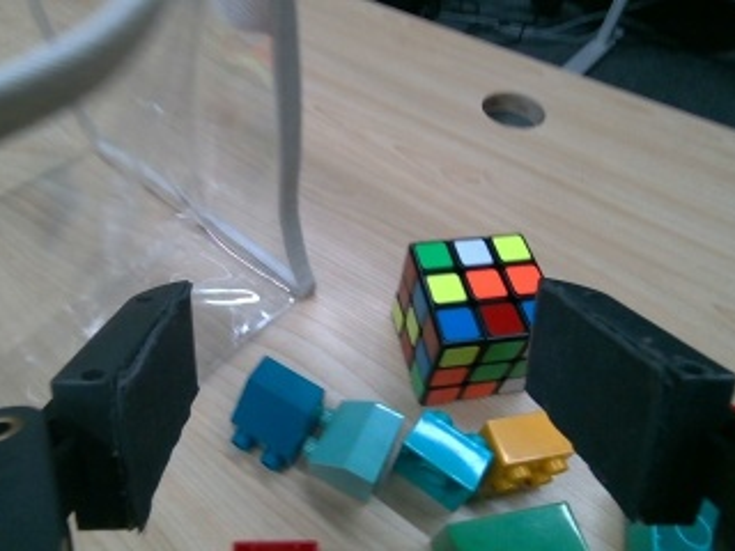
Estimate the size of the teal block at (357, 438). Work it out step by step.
Actual size ≈ 3.9 cm
Edges: (330, 482), (380, 402)
Size in the image = √((380 − 330)² + (482 − 402)²) = 94 px
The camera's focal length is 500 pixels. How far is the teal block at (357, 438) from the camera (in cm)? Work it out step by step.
Depth = focal length × actual size / size in the image = 500 × 3.9 / 94 = 20.7 cm
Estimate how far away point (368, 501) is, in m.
0.210
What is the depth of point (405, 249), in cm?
30.0
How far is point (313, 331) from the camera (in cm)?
26.3
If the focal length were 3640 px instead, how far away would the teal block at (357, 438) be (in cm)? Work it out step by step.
Depth = focal length × actual size / size in the image = 3640 × 3.9 / 94 = 151.0 cm
